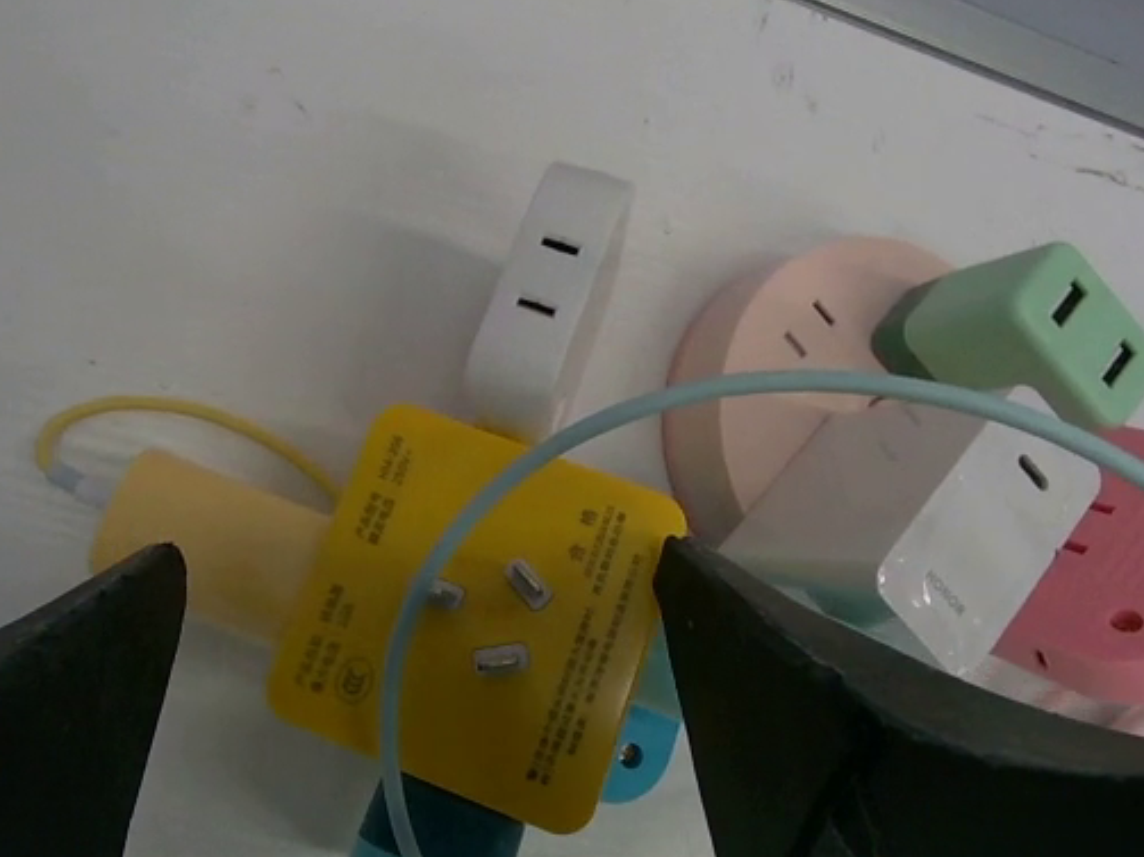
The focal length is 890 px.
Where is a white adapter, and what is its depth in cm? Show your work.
Pixel: (556, 285)
Edge pixels: (498, 432), (598, 174)
Span in pixels = √((598 − 498)² + (432 − 174)²) = 277 px
True span ≈ 5.1 cm
Distance from the camera = focal length × true span / span in pixels = 890 × 5.1 / 277 = 16.4 cm
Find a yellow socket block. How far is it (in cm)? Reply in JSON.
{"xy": [519, 742], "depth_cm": 14.6}
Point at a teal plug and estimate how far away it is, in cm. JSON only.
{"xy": [1031, 319], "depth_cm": 18.7}
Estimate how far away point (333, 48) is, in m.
0.230
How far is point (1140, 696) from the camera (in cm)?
18.1
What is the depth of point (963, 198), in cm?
27.9
